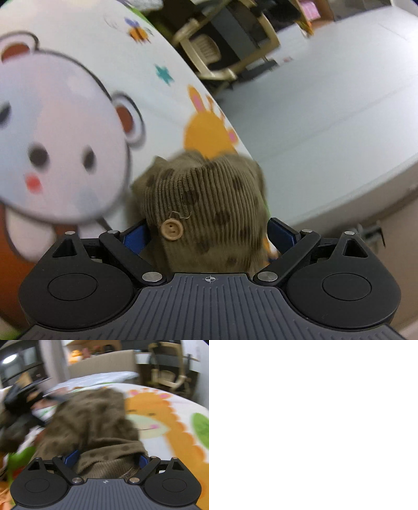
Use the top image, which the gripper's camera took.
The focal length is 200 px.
Input: Along the viewing direction, how far away is the beige chair at pixel [206, 49]?
Output: The estimated depth of the beige chair at pixel [206, 49] from the camera is 99 centimetres.
Input: what's the real distance the spot at [179, 15] to the tan button at pixel [172, 229]
Output: As the crow flies, the spot at [179, 15] to the tan button at pixel [172, 229] is 144 centimetres.
Input: I need to know if the brown spotted cardigan at pixel [206, 198] is closer than 30 centimetres to the camera.
Output: yes
Input: Compute the depth of the sheet at pixel [78, 110] in camera coordinates.
Output: Seen from the camera, the sheet at pixel [78, 110] lies at a depth of 15 centimetres.
Input: Work out how far the spot at [50, 146] is from the spot at [259, 159].
Output: The 3D distance between the spot at [50, 146] and the spot at [259, 159] comes to 102 centimetres.
Input: Now find how far the spot at [343, 45] is from the beige chair at pixel [206, 49].
Output: The vector from the beige chair at pixel [206, 49] to the spot at [343, 45] has a length of 106 centimetres.
Input: So how far away from us is the spot at [196, 120] in this picture?
Output: The scene depth at the spot at [196, 120] is 36 centimetres.
